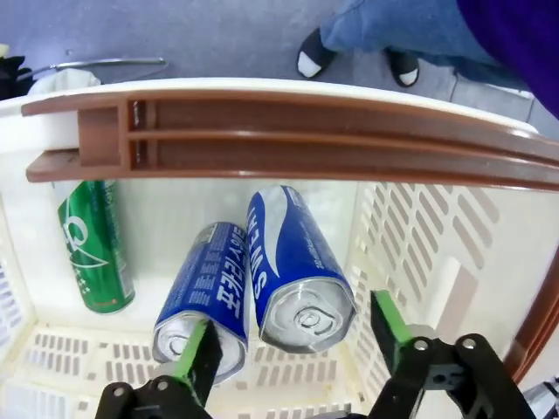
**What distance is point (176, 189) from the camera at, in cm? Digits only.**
24.2

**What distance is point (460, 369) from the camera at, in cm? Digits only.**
9.0

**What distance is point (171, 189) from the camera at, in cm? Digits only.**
24.2

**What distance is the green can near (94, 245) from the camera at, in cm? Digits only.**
20.9

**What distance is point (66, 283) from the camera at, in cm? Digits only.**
26.1

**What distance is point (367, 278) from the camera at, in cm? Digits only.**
27.0

